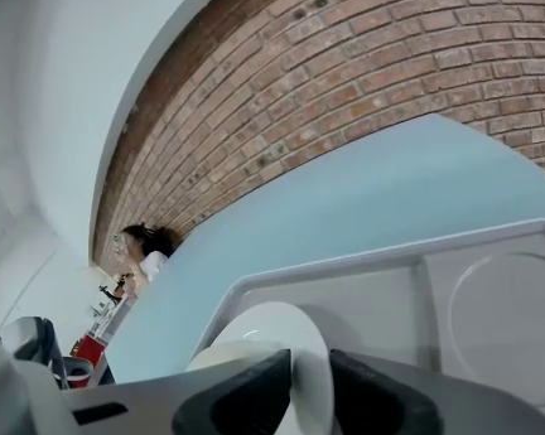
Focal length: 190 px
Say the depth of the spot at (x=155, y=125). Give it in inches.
33.8 inches
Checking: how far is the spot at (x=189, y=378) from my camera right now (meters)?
0.061 meters
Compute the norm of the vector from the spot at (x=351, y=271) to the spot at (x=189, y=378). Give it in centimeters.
13.8 centimeters
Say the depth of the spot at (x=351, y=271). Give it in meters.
0.148 meters
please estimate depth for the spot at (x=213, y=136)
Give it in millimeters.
792 millimeters
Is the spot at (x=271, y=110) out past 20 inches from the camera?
Yes
